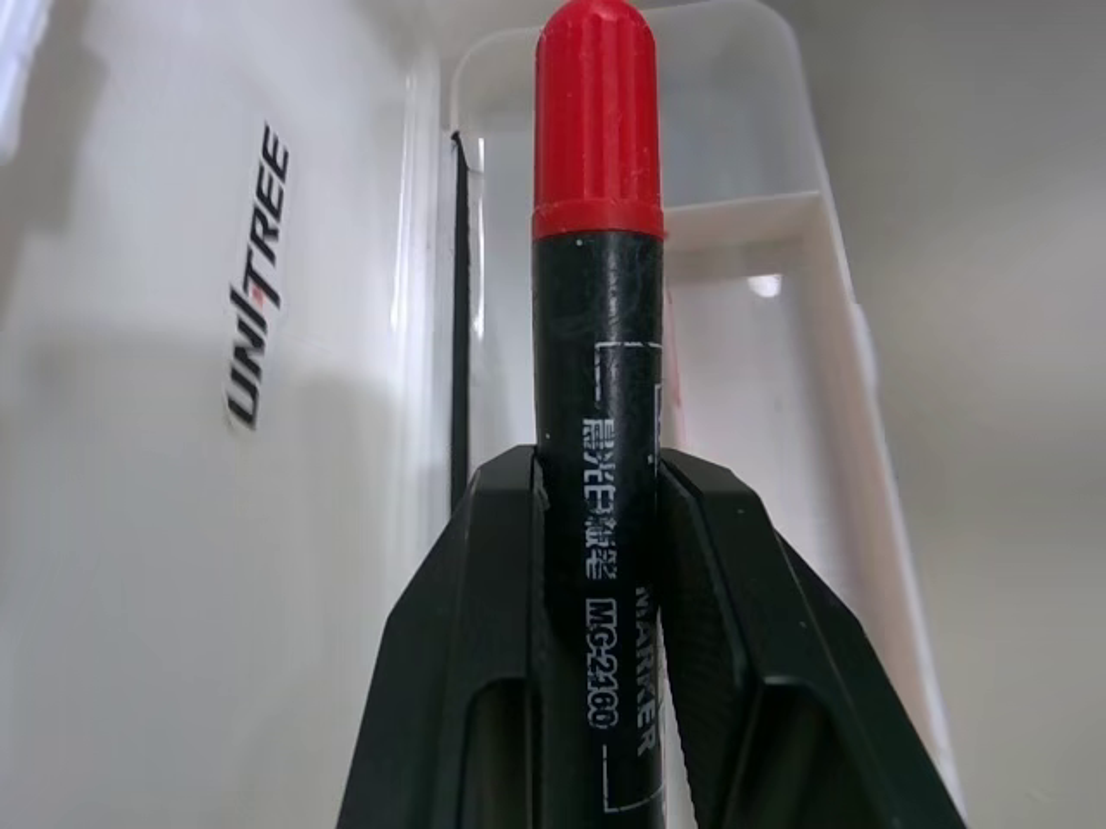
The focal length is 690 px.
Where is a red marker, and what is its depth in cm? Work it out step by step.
Position in the image: (597, 145)
Opposite edges: (538, 414), (659, 414)
Span in the image = 659 − 538 = 121 px
Physical span ≈ 1.6 cm
Depth = focal length × physical span ÷ span in the image = 690 × 1.6 ÷ 121 = 9.1 cm
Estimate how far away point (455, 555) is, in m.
0.070
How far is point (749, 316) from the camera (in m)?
0.157
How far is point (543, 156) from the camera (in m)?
0.092
